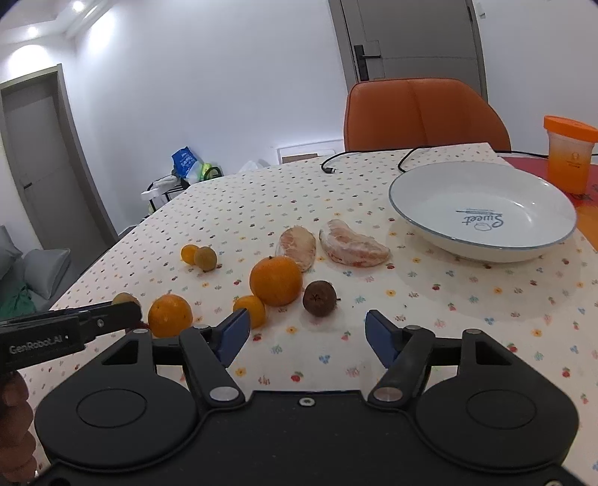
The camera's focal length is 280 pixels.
Would point x=422, y=260 be farther from the viewpoint than point x=177, y=252?
A) No
B) Yes
-> A
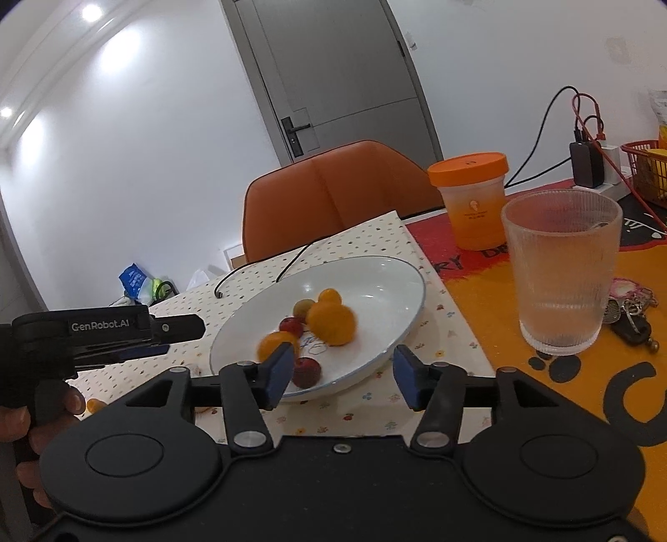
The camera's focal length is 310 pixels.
Would point x=141, y=362 be farther from the viewpoint than point x=352, y=325?
A) No
B) Yes
-> B
